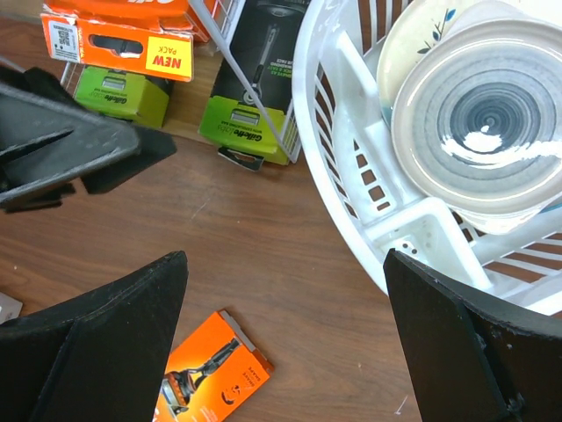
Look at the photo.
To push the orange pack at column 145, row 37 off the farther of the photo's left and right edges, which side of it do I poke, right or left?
Left.
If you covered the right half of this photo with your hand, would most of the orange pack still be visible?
Yes.
